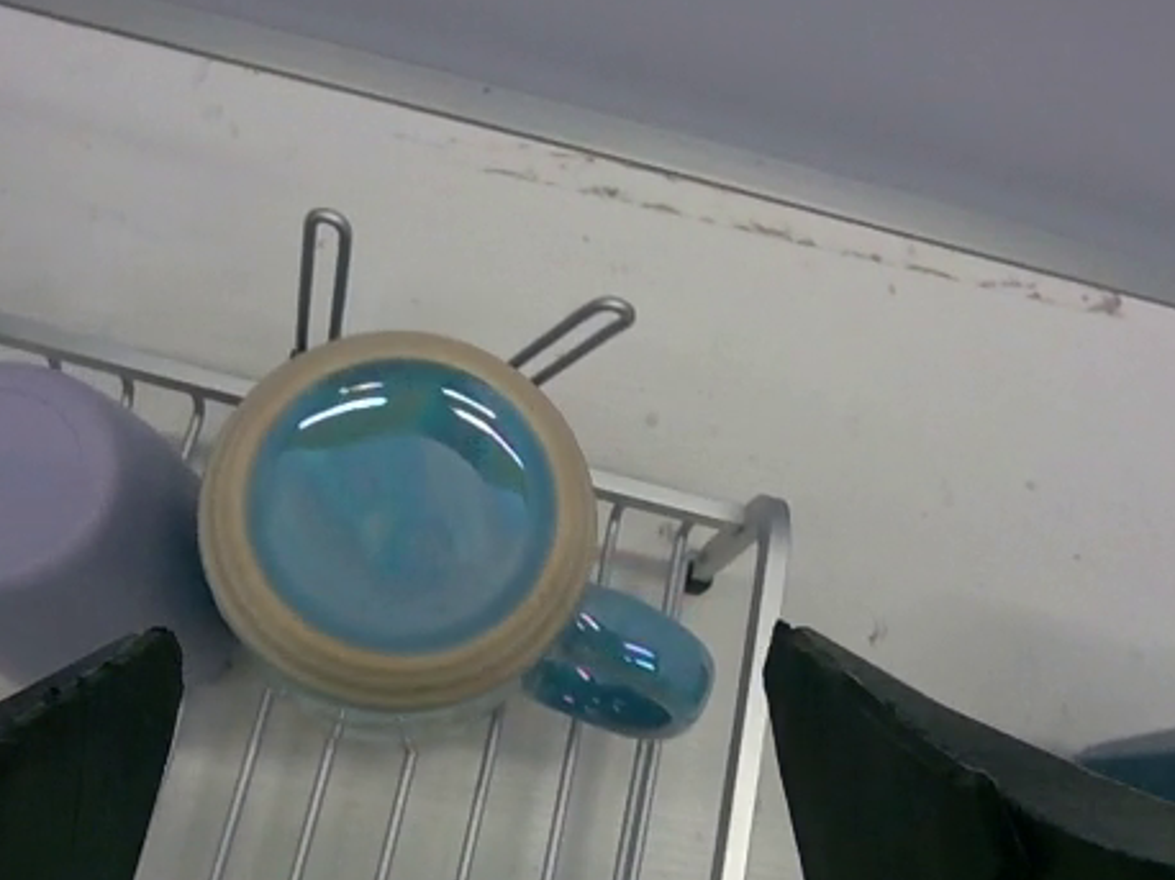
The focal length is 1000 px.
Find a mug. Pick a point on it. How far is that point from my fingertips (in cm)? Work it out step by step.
Where the fingertips would meet: at (463, 707), depth ≈ 14.8 cm
Mug: at (396, 493), depth ≈ 20.5 cm
Forward = object depth − fingertip depth = 20.5 − 14.8 = 5.7 cm
Right of the fingertips ≈ -1.7 cm
Down from the fingertips ≈ -3.4 cm
Total distance = √(forward² + right² + down²) = √(5.7² + (-1.7)² + (-3.4)²) = 6.9 cm
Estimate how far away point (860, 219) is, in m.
0.440
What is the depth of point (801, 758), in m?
0.130
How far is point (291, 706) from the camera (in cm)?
34.7
